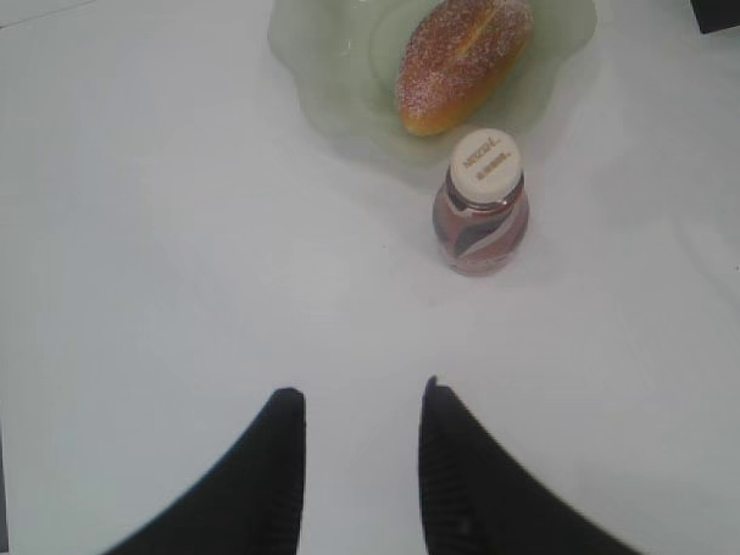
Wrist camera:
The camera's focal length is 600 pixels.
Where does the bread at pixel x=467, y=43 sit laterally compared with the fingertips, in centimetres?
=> 7.1 cm right, roughly.
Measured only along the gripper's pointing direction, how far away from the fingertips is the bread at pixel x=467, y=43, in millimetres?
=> 314 mm ahead.
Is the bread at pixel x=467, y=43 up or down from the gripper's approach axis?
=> The gripper should go up.
